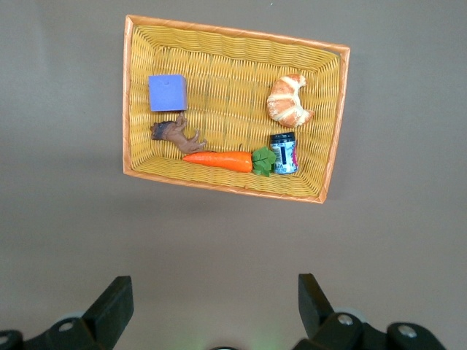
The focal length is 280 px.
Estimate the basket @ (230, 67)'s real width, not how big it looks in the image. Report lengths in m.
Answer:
Approximately 0.389 metres.
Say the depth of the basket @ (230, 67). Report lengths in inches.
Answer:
Approximately 21.6 inches.
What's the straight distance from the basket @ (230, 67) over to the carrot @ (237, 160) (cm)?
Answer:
Approximately 18.2 centimetres.
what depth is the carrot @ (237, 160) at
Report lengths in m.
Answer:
Approximately 0.549 metres.
